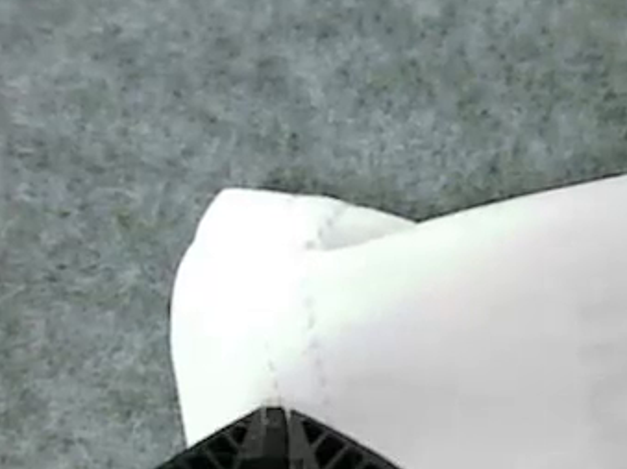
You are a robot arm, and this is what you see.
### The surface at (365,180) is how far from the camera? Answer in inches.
5.4

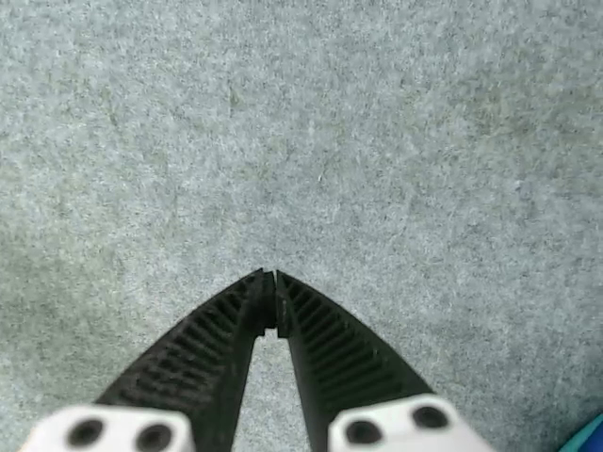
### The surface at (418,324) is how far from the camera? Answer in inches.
10.0

